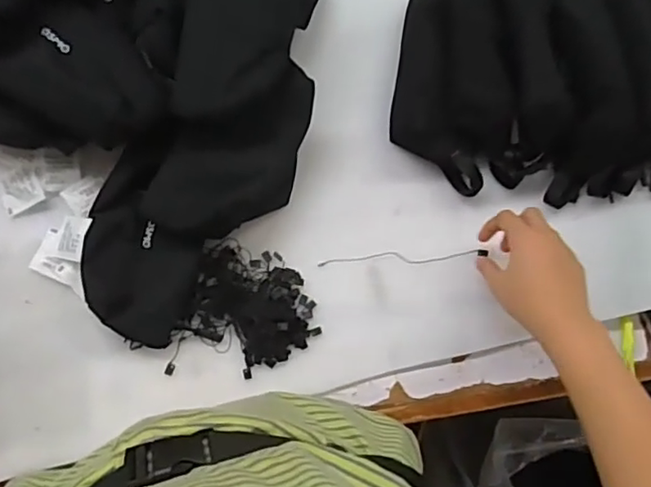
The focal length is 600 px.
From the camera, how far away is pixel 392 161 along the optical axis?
602 millimetres

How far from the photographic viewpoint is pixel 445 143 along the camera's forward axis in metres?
0.578

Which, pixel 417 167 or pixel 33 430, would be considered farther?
pixel 417 167

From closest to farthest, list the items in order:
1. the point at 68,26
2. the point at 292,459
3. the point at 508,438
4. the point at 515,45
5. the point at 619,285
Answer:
the point at 292,459 → the point at 68,26 → the point at 515,45 → the point at 619,285 → the point at 508,438

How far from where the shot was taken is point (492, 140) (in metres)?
0.562

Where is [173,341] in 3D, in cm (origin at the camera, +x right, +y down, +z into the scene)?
(-13.9, 9.1, 54.7)

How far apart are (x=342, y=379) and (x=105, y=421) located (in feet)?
0.715

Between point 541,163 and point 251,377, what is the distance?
0.351 metres

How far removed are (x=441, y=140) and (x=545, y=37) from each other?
13.2 cm

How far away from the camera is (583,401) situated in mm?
425

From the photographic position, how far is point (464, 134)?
22.14 inches

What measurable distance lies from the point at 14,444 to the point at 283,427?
0.280m

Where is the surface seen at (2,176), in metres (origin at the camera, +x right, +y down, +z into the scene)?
(-0.299, -0.063, 0.553)

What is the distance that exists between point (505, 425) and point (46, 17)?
0.677 metres

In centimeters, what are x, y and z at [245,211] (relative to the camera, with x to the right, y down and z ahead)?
(-7.1, -2.9, 53.0)

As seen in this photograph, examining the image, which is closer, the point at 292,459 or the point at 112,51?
the point at 292,459

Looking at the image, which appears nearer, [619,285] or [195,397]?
[195,397]

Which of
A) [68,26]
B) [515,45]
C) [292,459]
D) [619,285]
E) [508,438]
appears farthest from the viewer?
[508,438]

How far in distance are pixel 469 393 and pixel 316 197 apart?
0.245 meters

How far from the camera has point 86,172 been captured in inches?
22.05

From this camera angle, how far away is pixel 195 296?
0.545 meters

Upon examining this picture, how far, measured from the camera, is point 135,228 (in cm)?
53.6

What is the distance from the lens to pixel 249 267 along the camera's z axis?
555mm
